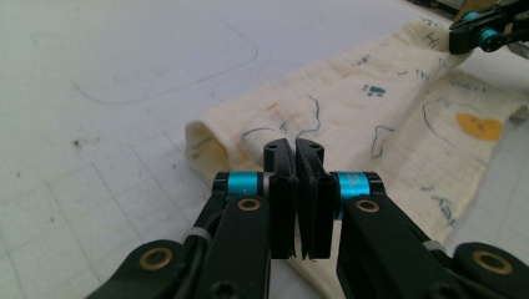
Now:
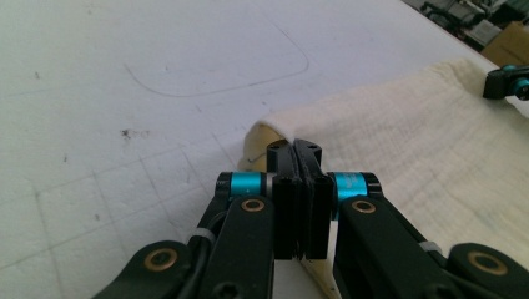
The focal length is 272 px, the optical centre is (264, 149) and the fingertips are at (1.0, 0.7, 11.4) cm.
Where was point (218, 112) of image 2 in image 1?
[167, 111]
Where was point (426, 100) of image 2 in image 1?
[389, 69]
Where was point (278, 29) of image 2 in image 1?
[225, 25]
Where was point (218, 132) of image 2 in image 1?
[168, 128]
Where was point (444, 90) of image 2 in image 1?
[407, 54]
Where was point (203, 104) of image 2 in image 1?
[152, 106]
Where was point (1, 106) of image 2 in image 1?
out of view
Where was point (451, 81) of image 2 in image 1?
[412, 44]
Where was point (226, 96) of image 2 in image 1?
[174, 95]
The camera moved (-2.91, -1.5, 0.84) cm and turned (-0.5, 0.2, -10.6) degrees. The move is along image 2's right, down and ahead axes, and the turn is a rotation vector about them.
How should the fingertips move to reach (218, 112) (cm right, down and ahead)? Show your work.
Match in image 1: (167, 111)
Lens distortion: small
With the camera's turn undone = (167, 111) rotated by (0.5, -0.2, 10.6) degrees = (175, 91)
Shift in x = 175 - 218 = -43 px
Pixels from centre = 175 - 264 = -89 px
Depth = (focal length * move right - pixels from centre * move ahead) / shift = (272 * (-2.91) - (-89) * 0.84) / (-43) = (-791.52 - (-74.76)) / (-43) = -716.76 / (-43) = 16.7 cm
Right of the camera = (x - centre x) * depth / focal length = (218 - 264) * 16.7 / 272 = -2.8 cm
Down from the camera = (y - centre y) * depth / focal length = (112 - 149) * 16.7 / 272 = -2.3 cm
From the fingertips = (right, down, depth) - fingertips = (-2.8, -2.3, 16.7) - (1.0, 0.7, 11.4) = (-3.8, -3.0, 5.3) cm
Would the fingertips close on that exact spot? no
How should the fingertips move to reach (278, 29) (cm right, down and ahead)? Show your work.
Match in image 1: (225, 25)
Lens distortion: small
With the camera's turn undone = (225, 25) rotated by (0.5, -0.2, 10.6) degrees = (248, 17)
Shift in x = 248 - 278 = -30 px
Pixels from centre = 248 - 264 = -16 px
Depth = (focal length * move right - pixels from centre * move ahead) / shift = (272 * (-2.91) - (-16) * 0.84) / (-30) = (-791.52 - (-13.44)) / (-30) = -778.08 / (-30) = 25.9 cm
Right of the camera = (x - centre x) * depth / focal length = (278 - 264) * 25.9 / 272 = 1.3 cm
Down from the camera = (y - centre y) * depth / focal length = (29 - 149) * 25.9 / 272 = -11.4 cm
From the fingertips = (right, down, depth) - fingertips = (1.3, -11.4, 25.9) - (1.0, 0.7, 11.4) = (0.3, -12.1, 14.5) cm
Would the fingertips close on that exact spot? no
